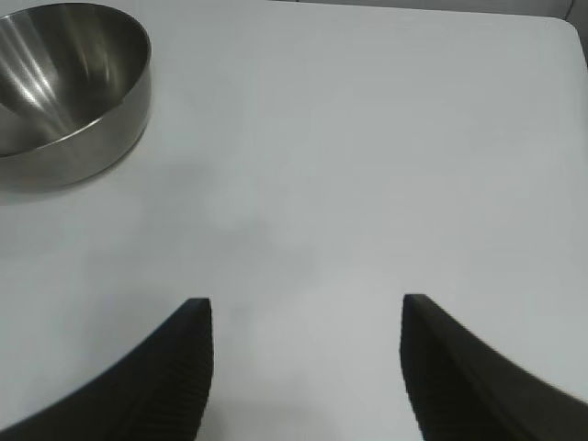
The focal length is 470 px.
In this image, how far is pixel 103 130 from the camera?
14.80 inches

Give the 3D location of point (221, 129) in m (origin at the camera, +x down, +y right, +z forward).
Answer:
(-0.082, -0.076, 0.474)

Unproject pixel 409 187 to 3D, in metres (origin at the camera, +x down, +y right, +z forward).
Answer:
(-0.020, 0.100, 0.422)

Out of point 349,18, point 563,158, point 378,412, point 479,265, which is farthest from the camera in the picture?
point 349,18

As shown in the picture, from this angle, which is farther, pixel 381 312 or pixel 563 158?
pixel 563 158

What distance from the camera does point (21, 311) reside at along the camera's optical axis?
346 mm

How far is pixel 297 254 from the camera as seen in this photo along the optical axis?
14.83 inches

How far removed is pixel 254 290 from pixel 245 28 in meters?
0.376

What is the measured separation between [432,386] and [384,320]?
0.248 m

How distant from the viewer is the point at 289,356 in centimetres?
32.4

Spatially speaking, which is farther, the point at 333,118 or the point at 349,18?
the point at 349,18

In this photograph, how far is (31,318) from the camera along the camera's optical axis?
13.50 inches

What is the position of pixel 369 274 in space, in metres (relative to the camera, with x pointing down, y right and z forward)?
(0.049, 0.056, 0.364)

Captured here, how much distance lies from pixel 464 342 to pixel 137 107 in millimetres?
371

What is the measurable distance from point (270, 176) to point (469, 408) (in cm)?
36.3

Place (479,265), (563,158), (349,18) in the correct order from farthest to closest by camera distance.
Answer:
(349,18), (563,158), (479,265)

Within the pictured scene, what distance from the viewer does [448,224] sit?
39.5 cm

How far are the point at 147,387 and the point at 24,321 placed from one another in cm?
31.8

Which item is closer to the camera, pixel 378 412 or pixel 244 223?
pixel 378 412

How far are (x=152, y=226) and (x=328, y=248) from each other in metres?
0.148

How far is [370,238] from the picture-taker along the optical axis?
1.268ft

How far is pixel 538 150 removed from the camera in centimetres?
45.0

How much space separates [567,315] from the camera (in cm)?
34.2
